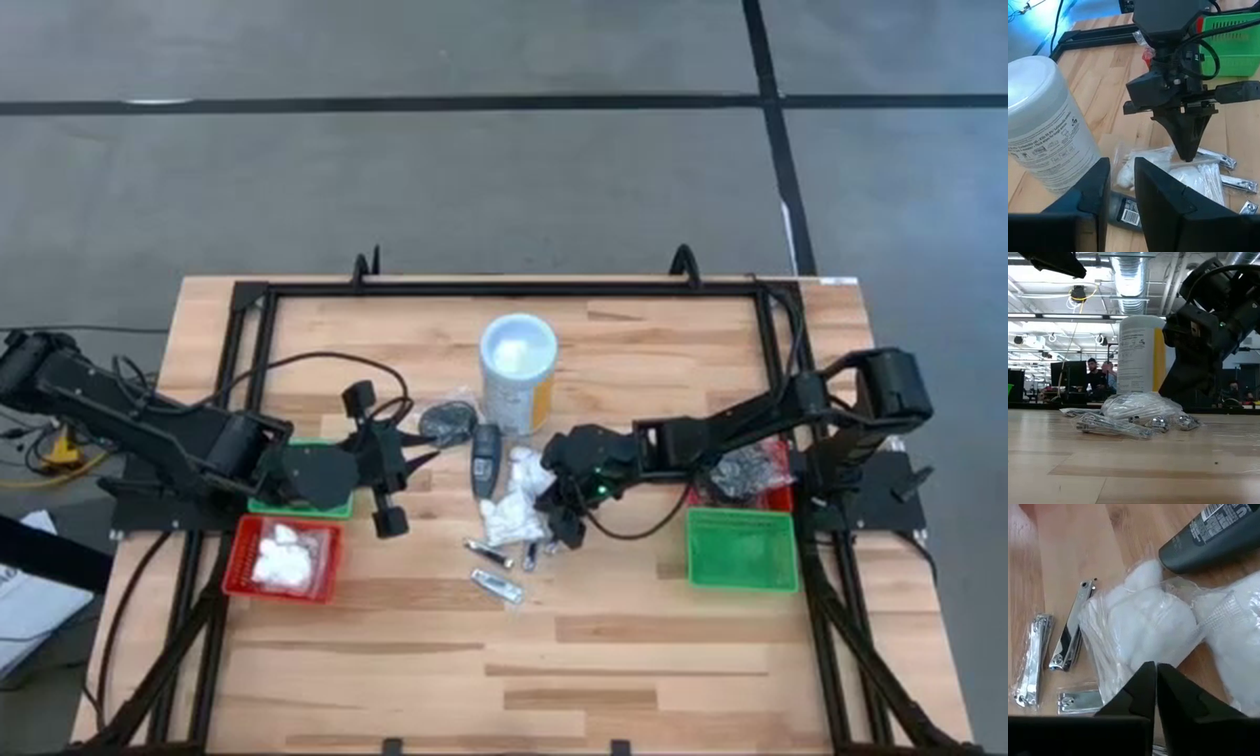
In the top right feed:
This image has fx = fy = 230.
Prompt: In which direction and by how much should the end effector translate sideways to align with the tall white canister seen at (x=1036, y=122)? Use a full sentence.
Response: For the fingers to line up with the tall white canister seen at (x=1036, y=122), the hand should shift 7.8 cm left.

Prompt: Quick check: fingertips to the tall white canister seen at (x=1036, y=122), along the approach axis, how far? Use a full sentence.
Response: The axial distance from the jaws to the tall white canister seen at (x=1036, y=122) is 11.7 cm.

